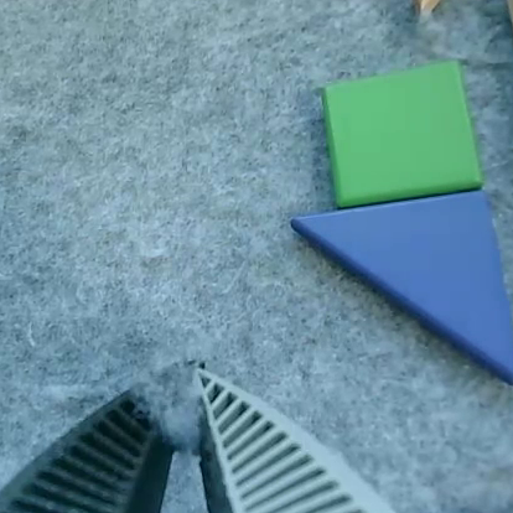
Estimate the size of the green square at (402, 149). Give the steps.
Real size ≈ 3.3 cm
Edge pixels: (391, 73), (410, 197)
Size in pixels = √((410 − 391)² + (197 − 73)²) = 125 px
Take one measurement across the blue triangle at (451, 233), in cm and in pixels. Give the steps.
Real size ≈ 3.3 cm
Edge pixels: (401, 305), (481, 192)
Size in pixels = √((481 − 401)² + (305 − 192)²) = 138 px
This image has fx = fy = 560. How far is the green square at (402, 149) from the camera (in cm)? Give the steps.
Distance from the camera = focal length × real size ÷ size in pixels = 560 × 3.3 ÷ 125 = 14.8 cm
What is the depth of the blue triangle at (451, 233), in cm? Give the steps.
Distance from the camera = focal length × real size ÷ size in pixels = 560 × 3.3 ÷ 138 = 13.4 cm
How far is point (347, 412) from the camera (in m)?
0.140
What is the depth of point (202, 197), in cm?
16.1
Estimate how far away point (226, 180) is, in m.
0.160
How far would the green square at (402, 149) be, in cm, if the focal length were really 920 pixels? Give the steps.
Distance from the camera = focal length × real size ÷ size in pixels = 920 × 3.3 ÷ 125 = 24.3 cm
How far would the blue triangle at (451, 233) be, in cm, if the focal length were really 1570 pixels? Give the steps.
Distance from the camera = focal length × real size ÷ size in pixels = 1570 × 3.3 ÷ 138 = 37.5 cm
